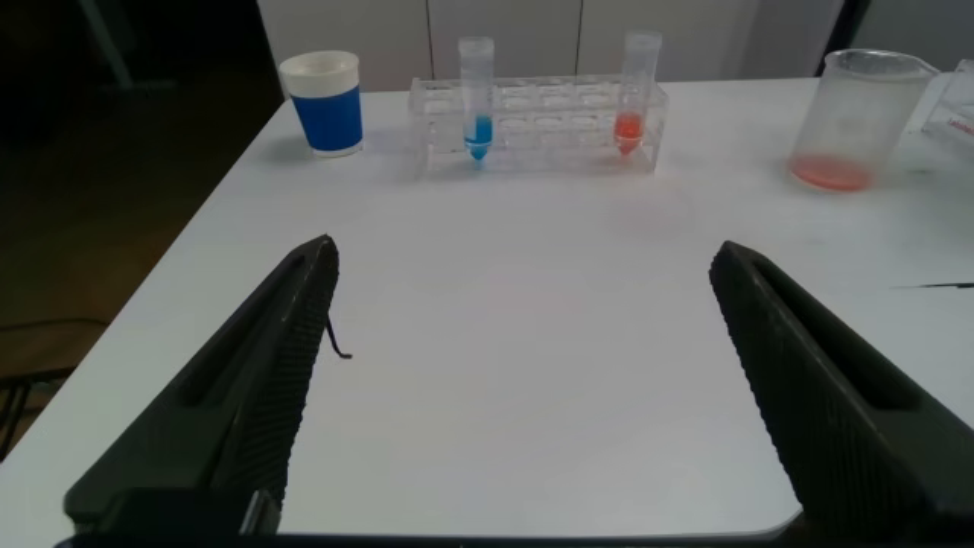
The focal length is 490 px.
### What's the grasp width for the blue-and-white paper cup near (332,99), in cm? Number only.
6.1

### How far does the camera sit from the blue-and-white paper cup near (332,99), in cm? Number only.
48.4

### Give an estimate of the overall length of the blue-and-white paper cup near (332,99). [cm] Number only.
10.7

